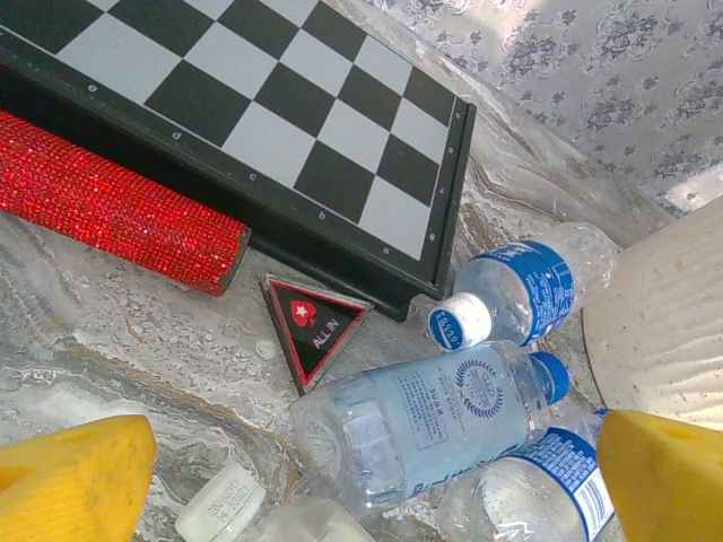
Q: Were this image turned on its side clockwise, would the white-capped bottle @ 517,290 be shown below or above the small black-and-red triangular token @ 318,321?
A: below
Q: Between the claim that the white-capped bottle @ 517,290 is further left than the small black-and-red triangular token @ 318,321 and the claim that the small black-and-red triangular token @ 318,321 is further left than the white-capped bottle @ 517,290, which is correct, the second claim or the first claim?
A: the second claim
